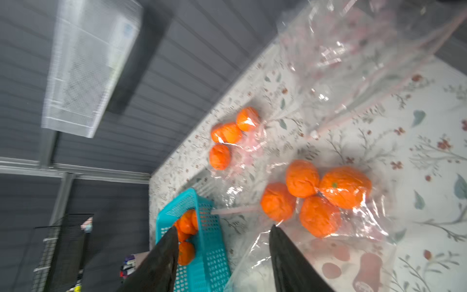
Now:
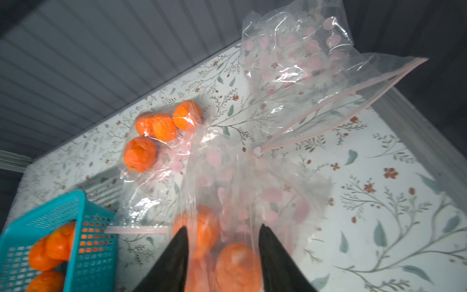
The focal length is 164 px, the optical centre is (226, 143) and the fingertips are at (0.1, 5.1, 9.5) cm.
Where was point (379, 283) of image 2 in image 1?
[465, 232]
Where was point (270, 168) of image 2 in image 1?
[330, 146]
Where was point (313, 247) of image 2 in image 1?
[385, 208]
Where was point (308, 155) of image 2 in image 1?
[367, 126]
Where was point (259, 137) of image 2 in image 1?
[313, 121]
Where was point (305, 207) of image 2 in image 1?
[371, 174]
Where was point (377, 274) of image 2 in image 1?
[461, 224]
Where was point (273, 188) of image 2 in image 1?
[336, 162]
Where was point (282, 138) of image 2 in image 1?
[336, 117]
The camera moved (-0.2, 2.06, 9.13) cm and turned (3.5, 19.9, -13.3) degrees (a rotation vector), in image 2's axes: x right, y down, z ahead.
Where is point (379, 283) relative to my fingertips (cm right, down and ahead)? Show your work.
Same point in image 1: (465, 232)
Lens distortion: small
Without the rotation = (465, 232) rotated by (-3.5, -19.9, 13.3) degrees = (331, 250)
Disparity in x = 331 − 379 = -48 px
Pixels from centre = 331 − 226 = 105 px
Depth = (focal length × move right − pixels from centre × move ahead) / disparity = (164 × (-0.2) − 105 × 9.13) / (-48) = (-32.8 − 958.65) / (-48) = -991.45 / (-48) = 20.7 cm
Right of the camera ≈ 19.5 cm
Down from the camera ≈ 16.6 cm
From the fingertips = (right, down, depth) − fingertips = (19.5, 16.6, 20.7) − (0.1, 5.1, 9.5) = (19.4, 11.5, 11.2) cm
Is that point where the fingertips would close? no
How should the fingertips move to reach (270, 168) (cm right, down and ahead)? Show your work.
Same point in image 1: (330, 146)
Lens distortion: small
Without the rotation = (330, 146) rotated by (-3.5, -19.9, 13.3) degrees = (259, 170)
Disparity in x = 259 − 270 = -11 px
Pixels from centre = 259 − 226 = 33 px
Depth = (focal length × move right − pixels from centre × move ahead) / disparity = (164 × (-0.2) − 33 × 9.13) / (-11) = (-32.8 − 301.29) / (-11) = -334.09 / (-11) = 30.4 cm
Right of the camera ≈ 8.3 cm
Down from the camera ≈ 4.5 cm
From the fingertips = (right, down, depth) − fingertips = (8.3, 4.5, 30.4) − (0.1, 5.1, 9.5) = (8.2, -0.6, 20.9) cm
Is that point where the fingertips would close? no
